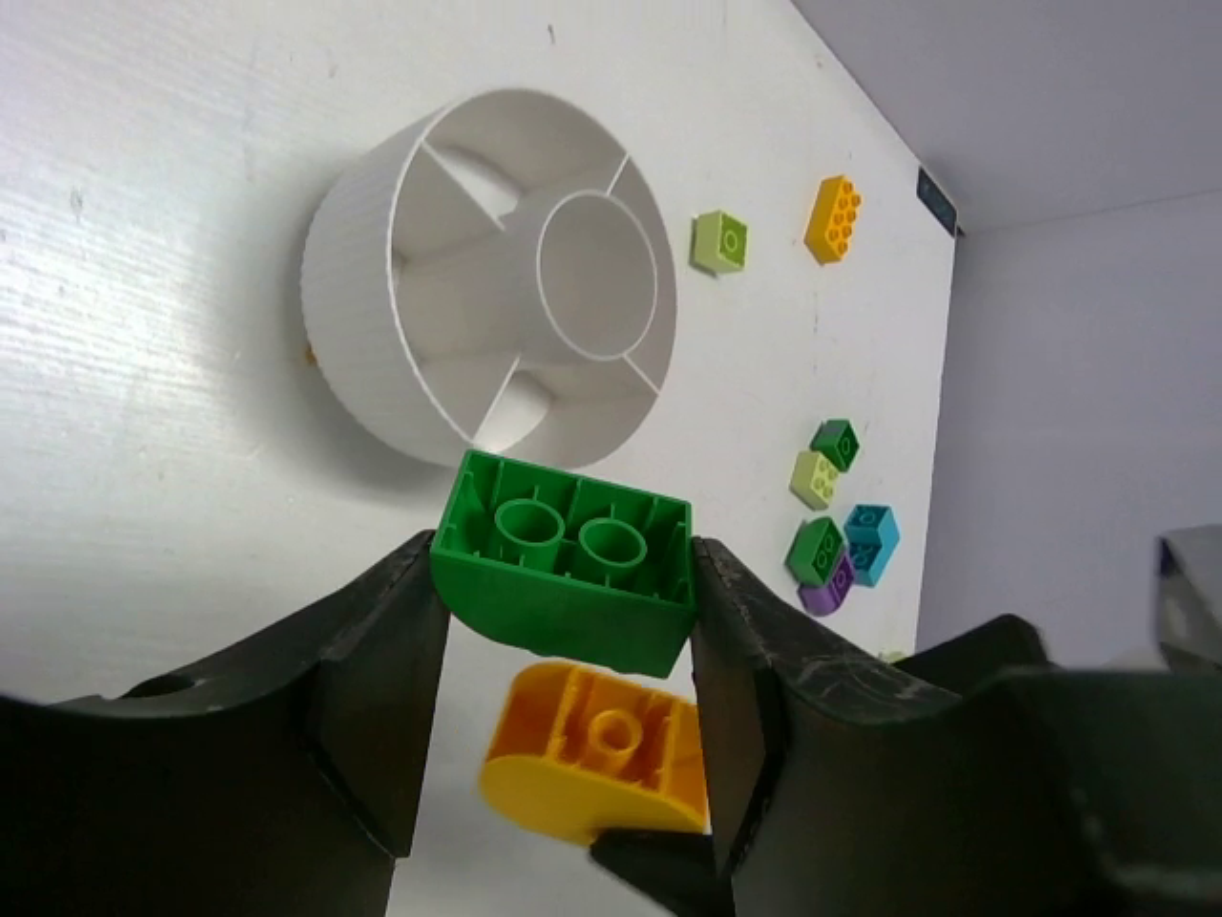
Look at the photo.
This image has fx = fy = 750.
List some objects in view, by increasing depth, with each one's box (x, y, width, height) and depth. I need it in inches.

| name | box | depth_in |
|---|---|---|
| white round divided organizer | [302, 90, 374, 378] | 10.7 |
| light green toy brick | [691, 210, 56, 63] | 19.4 |
| light green toy brick | [790, 451, 50, 59] | 23.2 |
| orange toy brick | [804, 176, 59, 88] | 23.5 |
| purple toy brick | [798, 552, 57, 65] | 23.8 |
| blue toy brick | [848, 543, 46, 45] | 25.4 |
| blue toy brick | [844, 504, 55, 50] | 25.8 |

